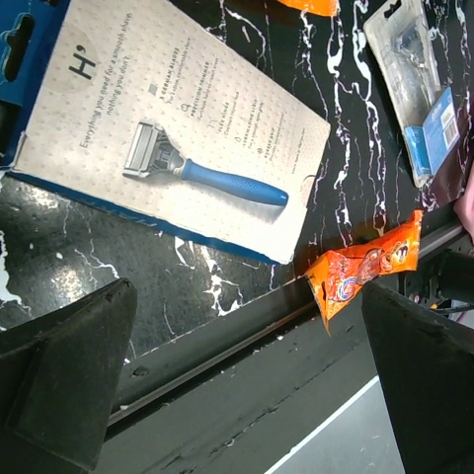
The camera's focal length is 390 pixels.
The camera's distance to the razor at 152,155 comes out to 20.5 centimeters.
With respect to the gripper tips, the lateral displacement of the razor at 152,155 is 5.4 centimeters left.
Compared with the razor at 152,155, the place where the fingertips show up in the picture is lower.
